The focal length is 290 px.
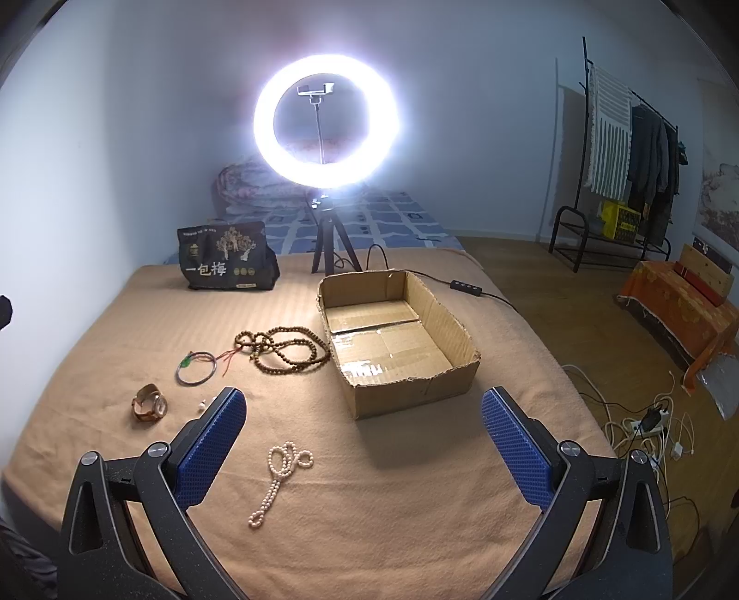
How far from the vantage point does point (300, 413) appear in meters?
0.327

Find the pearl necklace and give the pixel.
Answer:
[280, 476]

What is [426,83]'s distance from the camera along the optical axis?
51.56 inches

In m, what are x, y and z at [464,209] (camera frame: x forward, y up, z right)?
(1.804, 0.676, 0.698)

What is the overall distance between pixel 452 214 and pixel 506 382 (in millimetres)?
1688

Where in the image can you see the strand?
[282,349]

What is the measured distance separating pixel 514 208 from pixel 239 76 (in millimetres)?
2046

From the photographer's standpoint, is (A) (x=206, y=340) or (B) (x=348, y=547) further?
(A) (x=206, y=340)

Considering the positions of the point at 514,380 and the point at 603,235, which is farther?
the point at 603,235

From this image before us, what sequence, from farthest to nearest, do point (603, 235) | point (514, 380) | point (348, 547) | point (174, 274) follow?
1. point (603, 235)
2. point (174, 274)
3. point (514, 380)
4. point (348, 547)

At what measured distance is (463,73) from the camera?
4.114ft

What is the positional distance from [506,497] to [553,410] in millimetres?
156

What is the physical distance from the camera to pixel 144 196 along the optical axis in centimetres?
64.9

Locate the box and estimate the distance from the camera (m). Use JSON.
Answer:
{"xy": [411, 393], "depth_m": 0.305}

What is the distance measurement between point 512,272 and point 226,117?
1.802 m

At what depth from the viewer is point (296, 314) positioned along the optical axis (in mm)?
508

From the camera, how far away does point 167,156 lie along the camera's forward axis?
0.730 meters

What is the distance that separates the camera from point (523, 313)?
1.118 metres

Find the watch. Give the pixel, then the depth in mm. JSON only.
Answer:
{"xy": [150, 403], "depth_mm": 310}

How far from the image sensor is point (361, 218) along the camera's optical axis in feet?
3.594

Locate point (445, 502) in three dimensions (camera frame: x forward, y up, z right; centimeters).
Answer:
(22.8, -19.7, 8.2)
